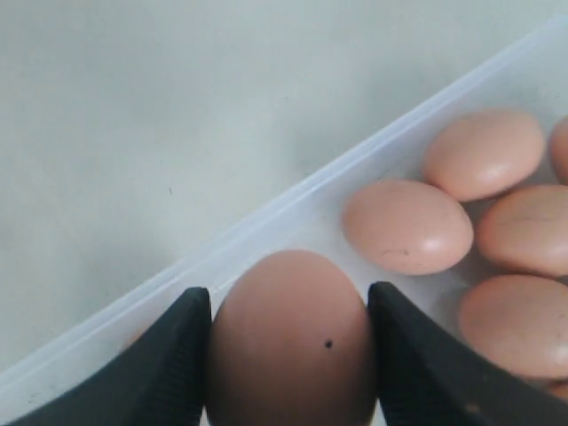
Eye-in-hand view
Query: Estimate depth: the spot at [220, 243].
Result: 9 inches
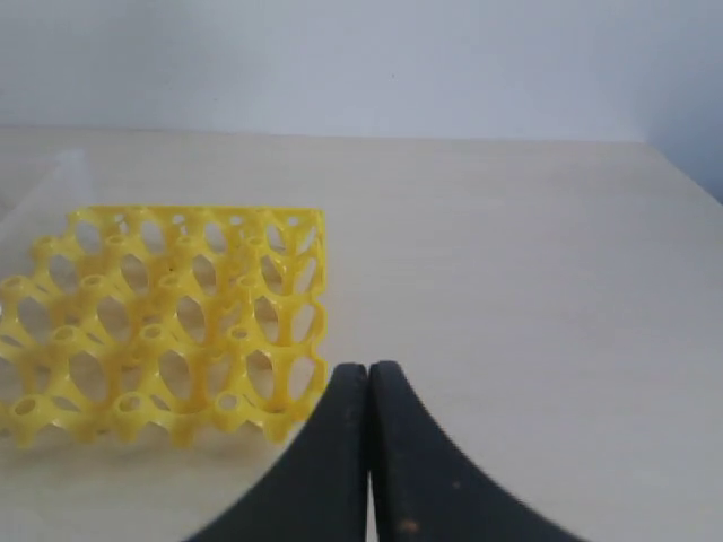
Query: Estimate depth: the yellow tray at [170, 328].
Result: 13 inches
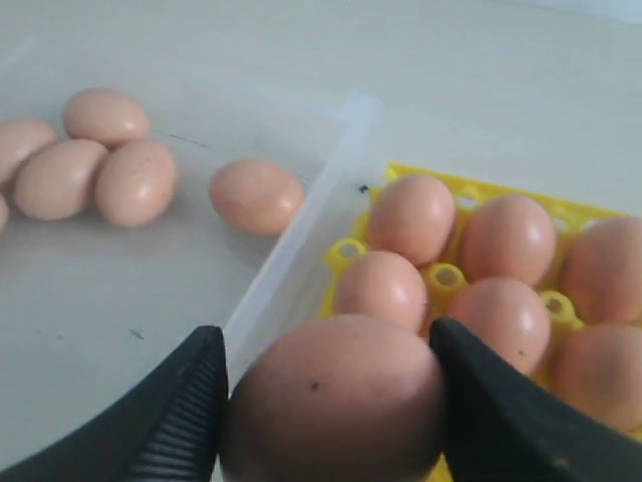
Query: Estimate depth: the brown egg at [335, 402].
Result: 3 inches
